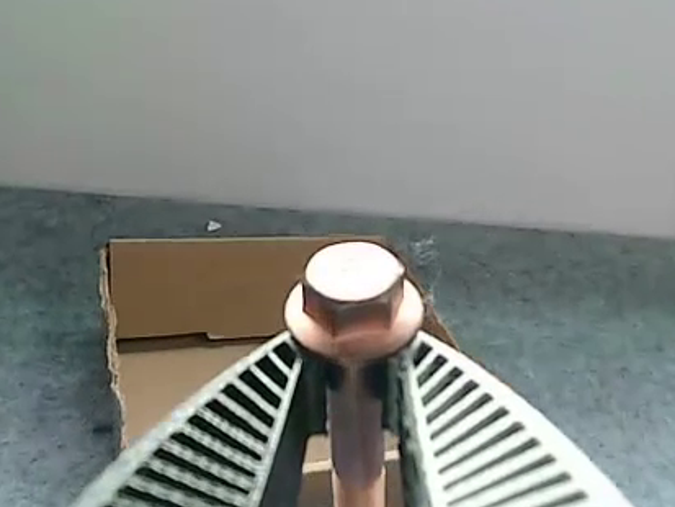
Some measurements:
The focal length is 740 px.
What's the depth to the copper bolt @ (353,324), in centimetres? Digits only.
11.4
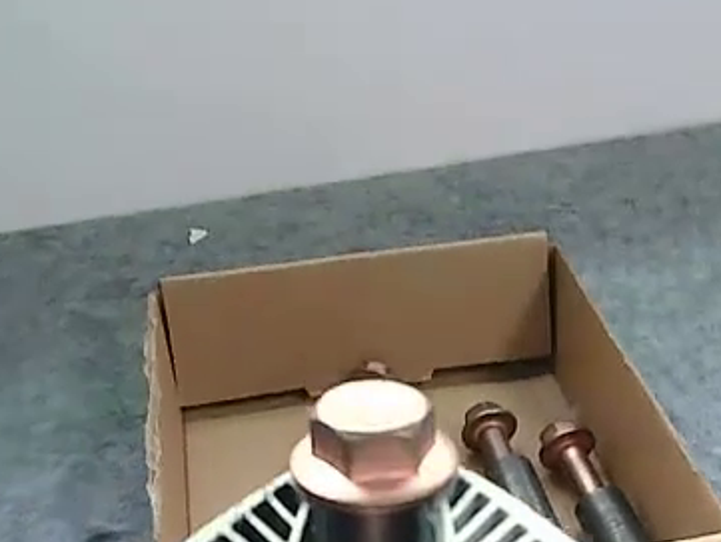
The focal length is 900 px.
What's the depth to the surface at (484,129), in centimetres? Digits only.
49.8
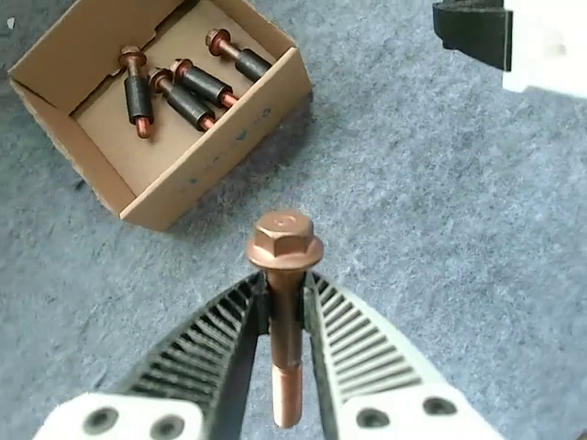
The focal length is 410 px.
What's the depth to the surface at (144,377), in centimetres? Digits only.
8.4
